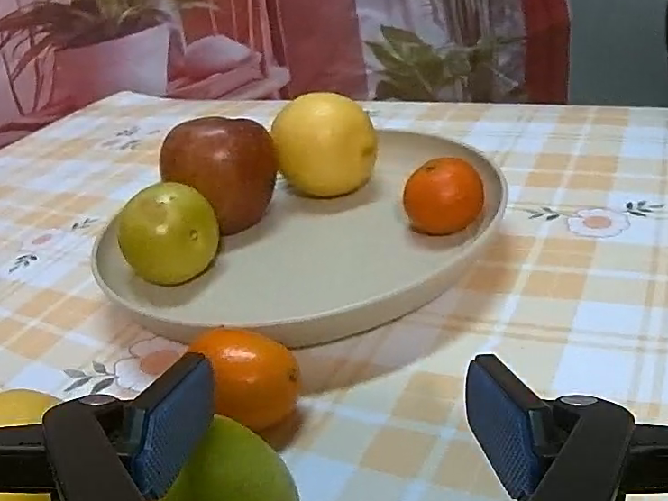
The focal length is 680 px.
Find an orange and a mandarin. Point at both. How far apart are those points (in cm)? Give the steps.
Orange: pixel (249, 375), depth ≈ 20.9 cm
Mandarin: pixel (444, 196), depth ≈ 30.4 cm
Difference in the image plane ≈ 9.6 cm
Depth difference = 30.4 - 20.9 = 9.5 cm
Distance = sqrt(difference in the image plane^2 + depth difference^2) = sqrt(9.6^2 + 9.5^2) = 13.5 cm
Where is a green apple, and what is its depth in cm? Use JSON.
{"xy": [169, 232], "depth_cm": 29.5}
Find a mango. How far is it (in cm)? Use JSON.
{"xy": [235, 492], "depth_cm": 13.4}
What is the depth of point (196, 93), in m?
0.823
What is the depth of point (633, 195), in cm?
32.9
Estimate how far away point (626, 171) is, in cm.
35.6
